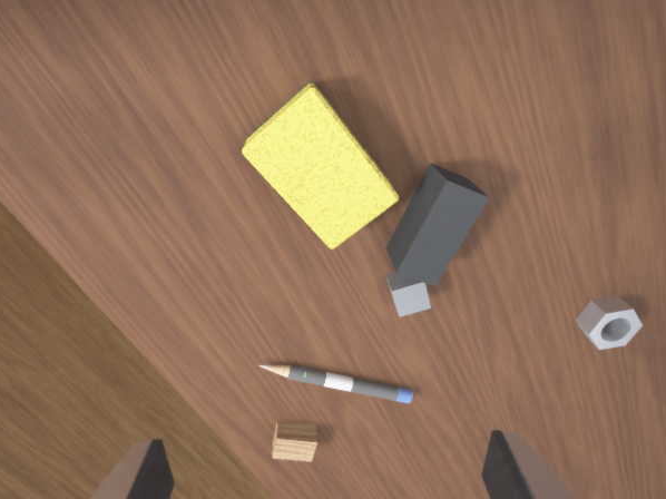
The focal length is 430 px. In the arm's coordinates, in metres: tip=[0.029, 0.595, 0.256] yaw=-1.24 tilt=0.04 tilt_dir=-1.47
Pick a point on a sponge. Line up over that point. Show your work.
Sponge: at (320, 167)
Going straight down, the gripper lands at: (308, 194)
Offset right in the picture ≈ 0.008 m
Offset up in the picture ≈ 0.016 m
Picture right, in the arm's axes = (cos(yaw), sin(yaw)) = (cos(-1.24), sin(-1.24)) = (0.325, -0.946)
Picture up, in the arm's axes = (-sin(yaw), cos(yaw)) = (0.946, 0.325)
Move = offset right × picture right + offset up × picture up = 0.008 × (0.325, -0.946) + 0.016 × (0.946, 0.325) = (0.018, -0.002) m
Target = tip + move = (0.029, 0.595) + (0.018, -0.002) = (0.047, 0.593) m
Distance to move = √(0.018² + (-0.002)²) = 0.018 m
Already lined up (within 0.02 m)? 0.018 < 0.02, so yes
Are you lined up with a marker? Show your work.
Marker: at (341, 382)
Going straight down, the gripper lands at: (308, 194)
Offset right in the picture ≈ 0.023 m
Offset up in the picture ≈ -0.185 m
Picture right, in the arm's axes = (cos(yaw), sin(yaw)) = (cos(-1.24), sin(-1.24)) = (0.325, -0.946)
Picture up, in the arm's axes = (-sin(yaw), cos(yaw)) = (0.946, 0.325)
Move = offset right × picture right + offset up × picture up = 0.023 × (0.325, -0.946) + (-0.185) × (0.946, 0.325) = (-0.168, -0.082) m
Target = tip + move = (0.029, 0.595) + (-0.168, -0.082) = (-0.139, 0.513) m
Distance to move = √((-0.168)² + (-0.082)²) = 0.187 m
Lined up (within 0.02 m)? 0.187 ≥ 0.02, so no
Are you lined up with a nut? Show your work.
Nut: at (615, 329)
Going straight down, the gripper lands at: (308, 194)
Offset right in the picture ≈ 0.262 m
Offset up in the picture ≈ -0.141 m
Picture right, in the arm's axes = (cos(yaw), sin(yaw)) = (cos(-1.24), sin(-1.24)) = (0.325, -0.946)
Picture up, in the arm's axes = (-sin(yaw), cos(yaw)) = (0.946, 0.325)
Move = offset right × picture right + offset up × picture up = 0.262 × (0.325, -0.946) + (-0.141) × (0.946, 0.325) = (-0.048, -0.294) m
Target = tip + move = (0.029, 0.595) + (-0.048, -0.294) = (-0.019, 0.301) m
Distance to move = √((-0.048)² + (-0.294)²) = 0.298 m
Lined up (within 0.02 m)? 0.298 ≥ 0.02, so no
